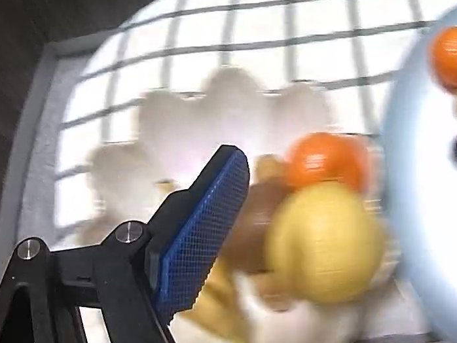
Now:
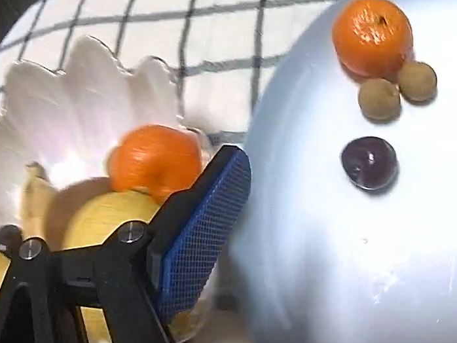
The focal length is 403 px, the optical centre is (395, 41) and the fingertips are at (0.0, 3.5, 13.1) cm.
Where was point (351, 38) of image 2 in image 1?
[446, 59]
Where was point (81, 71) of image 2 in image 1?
[218, 94]
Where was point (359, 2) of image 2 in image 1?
[449, 30]
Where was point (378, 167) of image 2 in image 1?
out of view
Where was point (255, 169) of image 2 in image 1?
[389, 163]
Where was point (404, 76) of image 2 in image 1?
out of view
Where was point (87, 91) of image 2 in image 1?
[223, 112]
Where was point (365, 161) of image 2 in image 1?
out of view
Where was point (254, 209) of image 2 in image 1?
[393, 193]
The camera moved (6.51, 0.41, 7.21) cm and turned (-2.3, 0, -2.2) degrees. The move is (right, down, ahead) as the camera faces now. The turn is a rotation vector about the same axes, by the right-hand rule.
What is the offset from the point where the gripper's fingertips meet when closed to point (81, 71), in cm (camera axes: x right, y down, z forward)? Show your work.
In image 1: (218, 94)
Lens distortion: too large to triangulate
Estimated depth ≈ 18.6 cm
Right of the camera ≈ -18.7 cm
Down from the camera ≈ 1.8 cm
Offset = (right, down, depth) - fingertips = (-18.7, 1.8, 18.6) - (0.0, 3.5, 13.1) = (-18.7, -1.7, 5.5) cm
Between the fingers? no
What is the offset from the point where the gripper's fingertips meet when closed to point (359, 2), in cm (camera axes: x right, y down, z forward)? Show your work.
In image 1: (449, 30)
Lens distortion: small
With the camera's turn undone = (449, 30) rotated by (2.3, 0, 2.2) degrees = (450, 16)
Disparity in x = 450 - 359 = 91 px
Pixels from centre = 450 - 395 = 55 px
Depth = (focal length * move right - pixels from centre * move ahead) / disparity = (403 * 6.51 - 55 * 7.21) / 91 = (2623.53 - 396.55) / 91 = 2226.98 / 91 = 24.5 cm
Right of the camera = (x - centre x) * depth / focal length = (359 - 395) * 24.5 / 403 = -2.2 cm
Down from the camera = (y - centre y) * depth / focal length = (2 - 41) * 24.5 / 403 = -2.4 cm
Offset = (right, down, depth) - fingertips = (-2.2, -2.4, 24.5) - (0.0, 3.5, 13.1) = (-2.2, -5.9, 11.4) cm
Between the fingers? no
